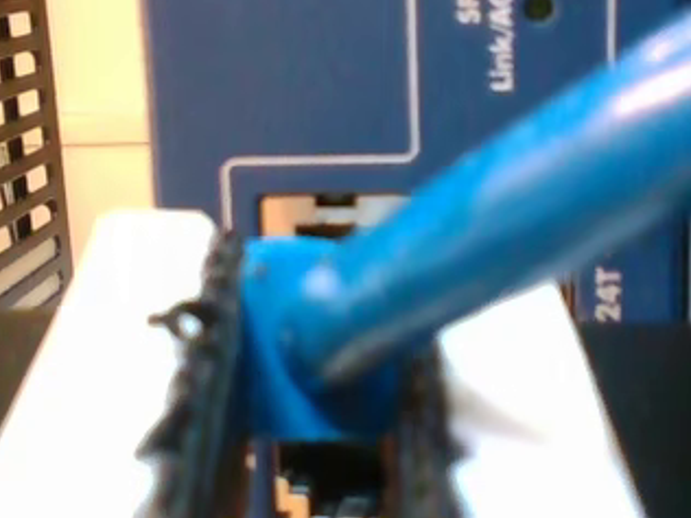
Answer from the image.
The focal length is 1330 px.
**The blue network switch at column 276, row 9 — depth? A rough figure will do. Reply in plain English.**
The z-distance from the camera to the blue network switch at column 276, row 9 is 4 inches.

